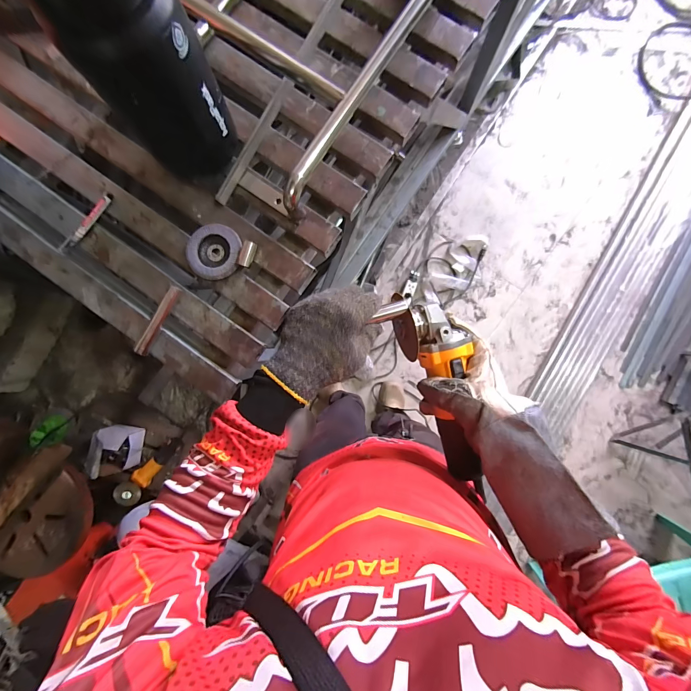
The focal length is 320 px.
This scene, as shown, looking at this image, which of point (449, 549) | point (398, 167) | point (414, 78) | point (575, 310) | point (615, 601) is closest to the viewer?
point (449, 549)

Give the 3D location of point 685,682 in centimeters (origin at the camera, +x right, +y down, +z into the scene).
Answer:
(22.9, 22.7, 21.3)

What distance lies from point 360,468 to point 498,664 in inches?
9.11

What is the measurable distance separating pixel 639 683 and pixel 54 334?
1.75 meters

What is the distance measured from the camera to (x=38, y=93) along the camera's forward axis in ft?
1.76

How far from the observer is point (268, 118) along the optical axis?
1.644 feet

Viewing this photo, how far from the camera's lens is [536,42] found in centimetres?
125.4

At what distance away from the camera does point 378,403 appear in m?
1.28

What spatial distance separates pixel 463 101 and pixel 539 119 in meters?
0.44

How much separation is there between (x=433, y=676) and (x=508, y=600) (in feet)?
0.25

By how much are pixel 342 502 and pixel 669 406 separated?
5.010 ft

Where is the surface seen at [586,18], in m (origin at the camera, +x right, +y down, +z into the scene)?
(0.950, -1.289, 1.247)

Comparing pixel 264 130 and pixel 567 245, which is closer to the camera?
pixel 264 130

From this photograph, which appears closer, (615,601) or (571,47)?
(615,601)

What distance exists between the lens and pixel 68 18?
289mm

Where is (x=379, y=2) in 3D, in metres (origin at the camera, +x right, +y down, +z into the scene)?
(0.056, -0.560, 0.517)

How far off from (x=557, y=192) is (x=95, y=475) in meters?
2.00

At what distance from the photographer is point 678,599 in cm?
92.4

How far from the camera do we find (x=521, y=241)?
4.208 feet

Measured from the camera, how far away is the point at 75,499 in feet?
2.61

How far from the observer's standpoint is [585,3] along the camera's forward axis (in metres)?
1.26

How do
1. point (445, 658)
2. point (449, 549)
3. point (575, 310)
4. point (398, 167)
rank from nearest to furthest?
1. point (445, 658)
2. point (449, 549)
3. point (398, 167)
4. point (575, 310)

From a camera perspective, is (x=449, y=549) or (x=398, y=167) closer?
(x=449, y=549)
